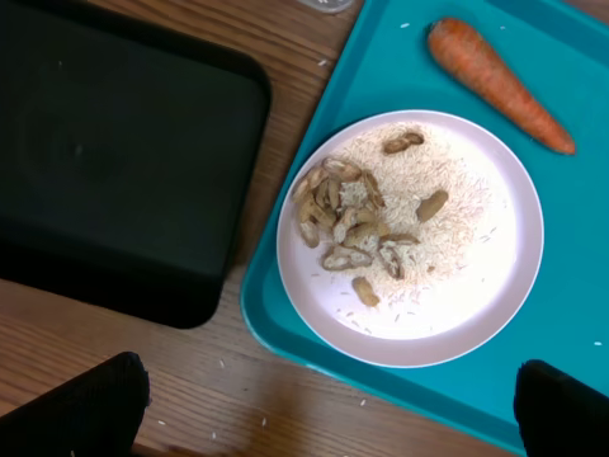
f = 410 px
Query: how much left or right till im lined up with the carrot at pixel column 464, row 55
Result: Right 8.2 cm.
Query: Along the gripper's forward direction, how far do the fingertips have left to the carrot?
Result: 20.6 cm.
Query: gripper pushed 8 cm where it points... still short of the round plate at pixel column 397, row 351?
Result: Yes.
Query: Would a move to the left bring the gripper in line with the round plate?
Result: No.
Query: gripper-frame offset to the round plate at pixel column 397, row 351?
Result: Right 5.0 cm / down 15.0 cm / forward 17.2 cm.
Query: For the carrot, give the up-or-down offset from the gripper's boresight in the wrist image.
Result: Up 5.7 cm.
